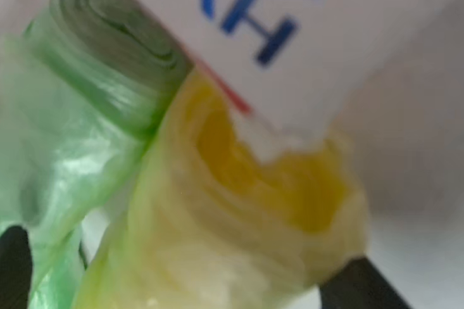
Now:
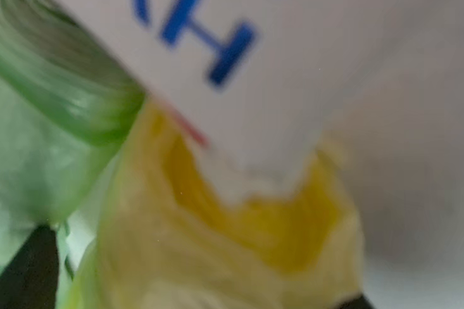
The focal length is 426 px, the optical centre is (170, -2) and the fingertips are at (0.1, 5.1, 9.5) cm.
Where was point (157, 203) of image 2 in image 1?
[192, 177]
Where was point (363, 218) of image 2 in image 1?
[368, 195]
